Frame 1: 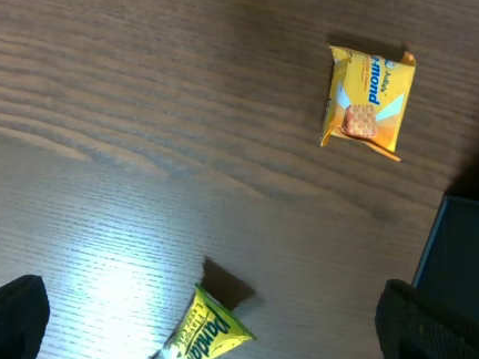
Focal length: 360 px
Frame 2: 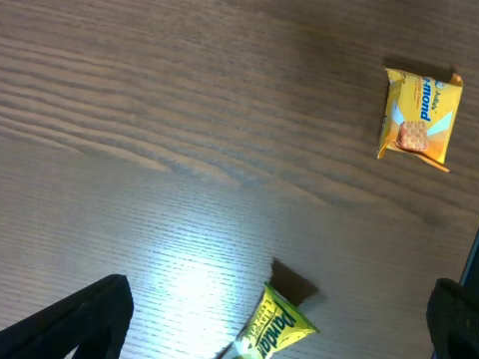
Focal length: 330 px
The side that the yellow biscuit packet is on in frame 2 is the right.
